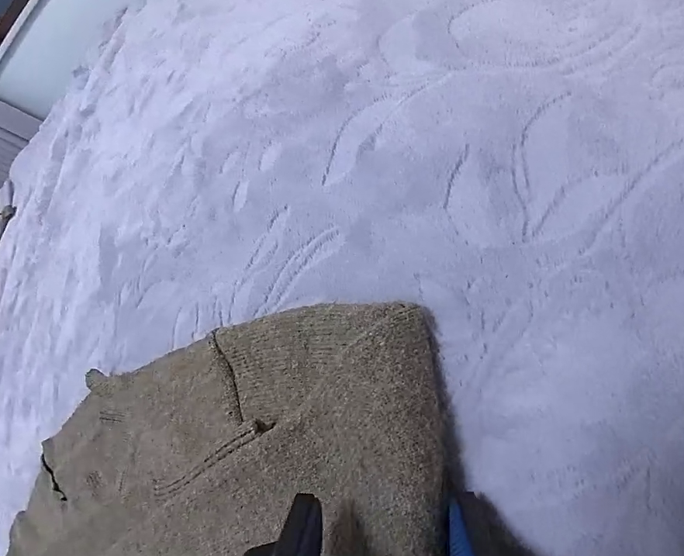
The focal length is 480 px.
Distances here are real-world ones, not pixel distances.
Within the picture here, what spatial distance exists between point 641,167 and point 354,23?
151mm

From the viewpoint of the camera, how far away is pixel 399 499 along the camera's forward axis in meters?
0.10

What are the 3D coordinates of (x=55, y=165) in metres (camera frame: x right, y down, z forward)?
(-0.446, -0.201, 0.643)

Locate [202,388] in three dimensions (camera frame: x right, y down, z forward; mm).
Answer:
(-54, 40, 173)

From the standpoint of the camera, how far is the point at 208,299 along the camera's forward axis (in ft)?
0.65

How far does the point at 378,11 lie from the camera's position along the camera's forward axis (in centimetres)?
19.4

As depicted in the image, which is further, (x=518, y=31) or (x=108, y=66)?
(x=108, y=66)

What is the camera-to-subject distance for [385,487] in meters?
0.11

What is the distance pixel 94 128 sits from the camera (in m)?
0.55

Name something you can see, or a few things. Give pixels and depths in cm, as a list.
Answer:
- sweater (278, 447): 13.7 cm

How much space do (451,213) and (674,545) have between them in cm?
10.3

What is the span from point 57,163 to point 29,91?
1360 mm

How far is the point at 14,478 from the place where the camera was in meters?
0.36

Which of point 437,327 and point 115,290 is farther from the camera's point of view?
point 115,290

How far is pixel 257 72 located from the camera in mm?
241

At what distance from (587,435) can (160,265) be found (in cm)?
20.9

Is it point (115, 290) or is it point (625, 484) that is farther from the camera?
point (115, 290)

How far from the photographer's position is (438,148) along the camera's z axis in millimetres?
145
